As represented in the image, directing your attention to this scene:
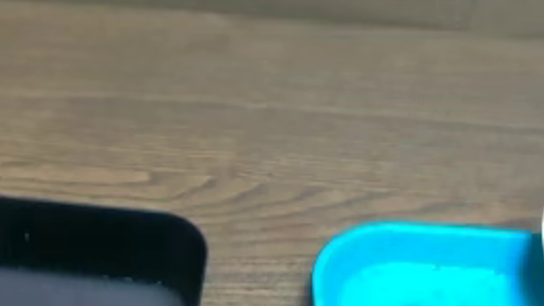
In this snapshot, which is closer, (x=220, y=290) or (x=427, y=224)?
(x=220, y=290)

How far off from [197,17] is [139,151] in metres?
0.213

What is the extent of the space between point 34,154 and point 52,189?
38mm

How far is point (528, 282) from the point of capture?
0.350 metres

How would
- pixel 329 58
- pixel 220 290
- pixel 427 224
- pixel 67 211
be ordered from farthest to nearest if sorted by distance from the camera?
1. pixel 329 58
2. pixel 427 224
3. pixel 220 290
4. pixel 67 211

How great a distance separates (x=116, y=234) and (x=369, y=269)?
127 millimetres

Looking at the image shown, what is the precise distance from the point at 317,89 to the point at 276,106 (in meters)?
0.042

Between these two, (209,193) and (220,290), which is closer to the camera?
(220,290)

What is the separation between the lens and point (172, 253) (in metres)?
0.309

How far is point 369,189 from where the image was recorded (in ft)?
1.341

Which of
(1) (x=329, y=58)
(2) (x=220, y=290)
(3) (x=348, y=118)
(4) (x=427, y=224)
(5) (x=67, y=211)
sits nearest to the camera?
(5) (x=67, y=211)

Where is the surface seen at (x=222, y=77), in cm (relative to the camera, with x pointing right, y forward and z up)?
(-3.8, 50.5, 5.7)

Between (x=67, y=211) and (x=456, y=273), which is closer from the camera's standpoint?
(x=67, y=211)

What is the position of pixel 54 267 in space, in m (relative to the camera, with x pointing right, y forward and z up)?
(-0.105, 0.320, -0.055)

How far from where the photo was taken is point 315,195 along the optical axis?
1.306 feet

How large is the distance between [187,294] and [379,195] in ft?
0.469

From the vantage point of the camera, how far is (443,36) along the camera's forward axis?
0.596m

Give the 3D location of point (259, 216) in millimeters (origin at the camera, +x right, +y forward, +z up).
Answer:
(-8, 378, -34)

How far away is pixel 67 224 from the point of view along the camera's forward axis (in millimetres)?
306

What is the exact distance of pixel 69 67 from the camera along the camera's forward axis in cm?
49.9

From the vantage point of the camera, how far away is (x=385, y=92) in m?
0.507

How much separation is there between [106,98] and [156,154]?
7.9 cm

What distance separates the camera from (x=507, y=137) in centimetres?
46.9
